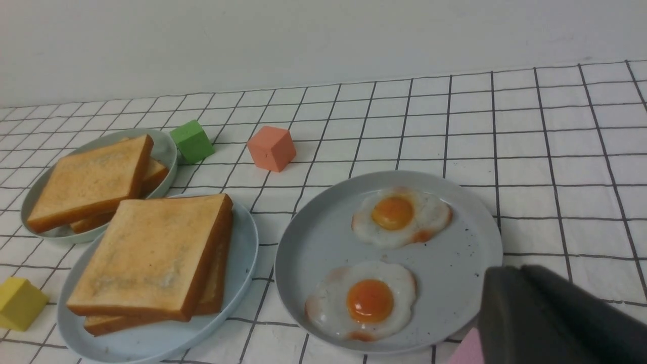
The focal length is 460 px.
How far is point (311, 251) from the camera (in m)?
0.41
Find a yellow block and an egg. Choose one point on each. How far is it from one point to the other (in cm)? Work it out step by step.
Yellow block: pixel (23, 300), depth ≈ 42.2 cm
Egg: pixel (360, 301), depth ≈ 35.4 cm
Offset in the image plane ≈ 30.6 cm
Depth offset = 42.2 - 35.4 = 6.8 cm
Straight-line distance = √(offset in the image plane² + depth offset²) = √(30.6² + 6.8²) = 31.3 cm
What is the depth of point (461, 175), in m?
0.44
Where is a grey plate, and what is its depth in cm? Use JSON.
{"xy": [448, 262], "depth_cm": 37.3}
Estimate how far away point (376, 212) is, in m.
0.42
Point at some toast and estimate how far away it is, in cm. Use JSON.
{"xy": [97, 176], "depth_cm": 51.8}
